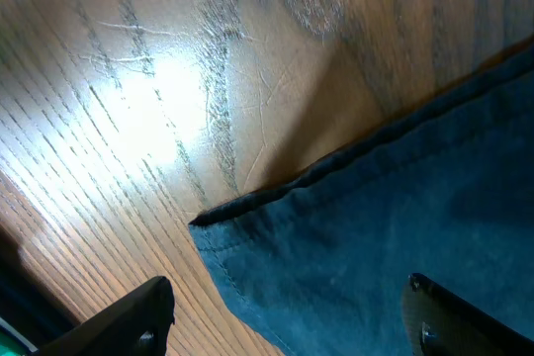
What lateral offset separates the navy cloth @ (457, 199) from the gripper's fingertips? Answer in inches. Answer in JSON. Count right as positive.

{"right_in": 2.4}

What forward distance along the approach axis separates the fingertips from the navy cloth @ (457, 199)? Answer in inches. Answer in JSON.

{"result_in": 1.1}

